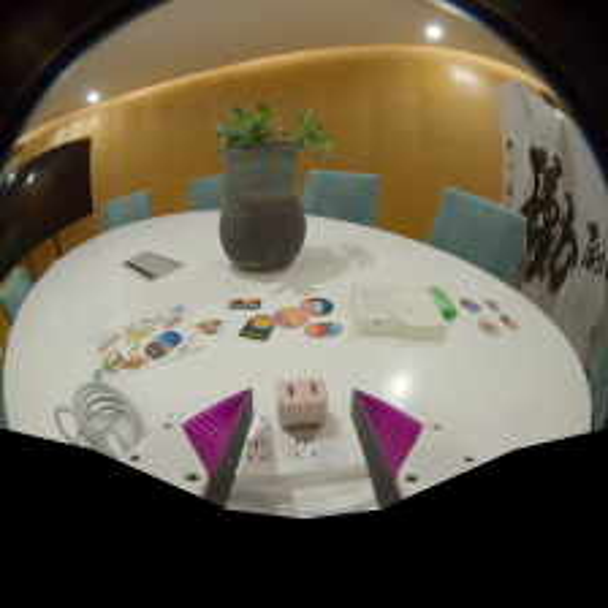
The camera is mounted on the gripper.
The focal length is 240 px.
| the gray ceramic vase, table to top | 27.0 centimetres |
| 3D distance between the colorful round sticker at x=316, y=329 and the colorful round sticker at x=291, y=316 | 5.3 centimetres |
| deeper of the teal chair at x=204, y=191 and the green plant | the teal chair |
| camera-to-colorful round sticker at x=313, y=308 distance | 41.3 centimetres |
